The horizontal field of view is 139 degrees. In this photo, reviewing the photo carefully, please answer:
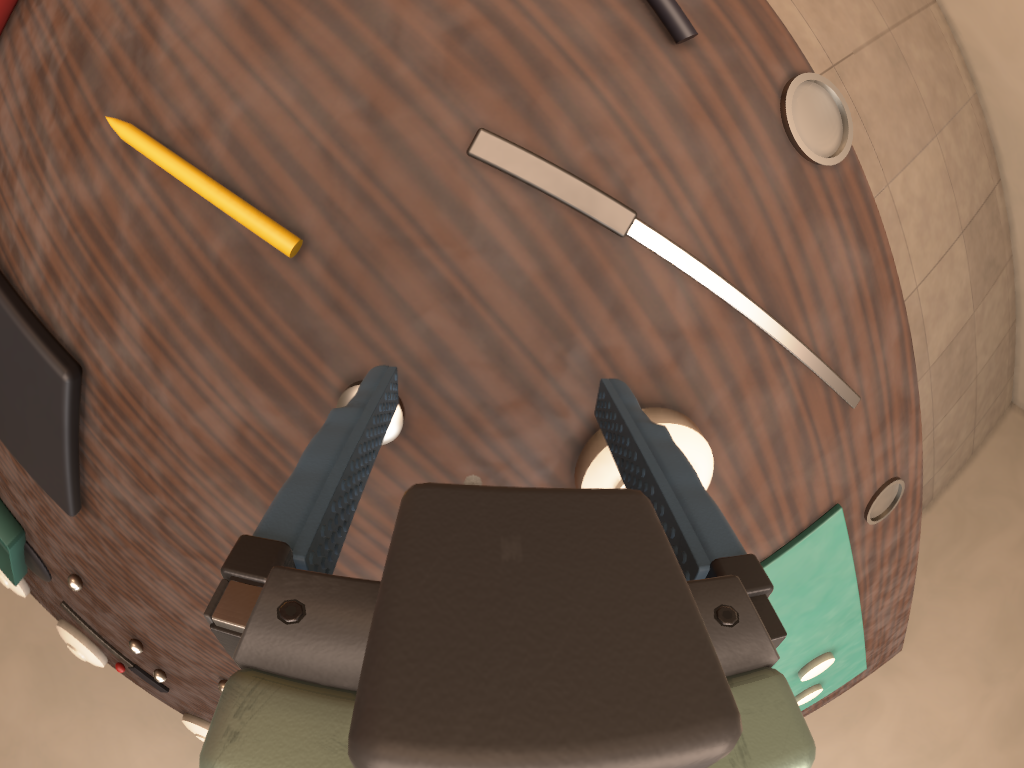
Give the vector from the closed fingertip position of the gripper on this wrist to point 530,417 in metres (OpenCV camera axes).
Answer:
(0.015, 0.015, 0.049)

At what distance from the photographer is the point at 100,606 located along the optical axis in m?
0.328

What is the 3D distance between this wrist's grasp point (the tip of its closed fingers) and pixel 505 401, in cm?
4.5

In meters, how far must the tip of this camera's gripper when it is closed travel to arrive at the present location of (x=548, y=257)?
0.065

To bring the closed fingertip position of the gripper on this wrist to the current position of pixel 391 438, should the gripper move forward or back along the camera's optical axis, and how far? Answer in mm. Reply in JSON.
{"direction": "forward", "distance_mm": 43}

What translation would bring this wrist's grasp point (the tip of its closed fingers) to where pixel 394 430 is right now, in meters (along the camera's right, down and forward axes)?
(-0.055, 0.021, 0.040)

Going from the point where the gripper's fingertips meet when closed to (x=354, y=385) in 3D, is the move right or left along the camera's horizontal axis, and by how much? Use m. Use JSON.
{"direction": "left", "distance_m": 0.073}

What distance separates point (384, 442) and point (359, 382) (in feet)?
0.113

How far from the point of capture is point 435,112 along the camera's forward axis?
15.4 cm

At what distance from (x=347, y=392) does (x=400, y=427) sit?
0.107 feet

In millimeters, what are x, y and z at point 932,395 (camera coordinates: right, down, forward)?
(1780, 49, 1147)

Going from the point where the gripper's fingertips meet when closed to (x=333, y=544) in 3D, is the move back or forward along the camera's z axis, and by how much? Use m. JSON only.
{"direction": "back", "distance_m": 0.079}

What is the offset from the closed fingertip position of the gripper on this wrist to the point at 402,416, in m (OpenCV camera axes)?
(-0.050, 0.014, 0.039)

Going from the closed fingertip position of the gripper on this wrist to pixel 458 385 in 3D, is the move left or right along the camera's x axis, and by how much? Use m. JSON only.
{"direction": "left", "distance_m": 0.021}

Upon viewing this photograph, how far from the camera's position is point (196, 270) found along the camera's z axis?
0.174 metres

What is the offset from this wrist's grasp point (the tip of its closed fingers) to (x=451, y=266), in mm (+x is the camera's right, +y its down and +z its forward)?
(-22, -56, 15)

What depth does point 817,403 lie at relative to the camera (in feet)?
0.733

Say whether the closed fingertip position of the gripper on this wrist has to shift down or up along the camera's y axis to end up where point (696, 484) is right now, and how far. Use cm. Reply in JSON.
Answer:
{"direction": "down", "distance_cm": 2.4}

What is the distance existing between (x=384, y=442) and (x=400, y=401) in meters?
0.024

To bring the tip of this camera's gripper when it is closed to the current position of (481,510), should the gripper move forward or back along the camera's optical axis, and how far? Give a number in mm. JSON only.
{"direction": "back", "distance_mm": 123}
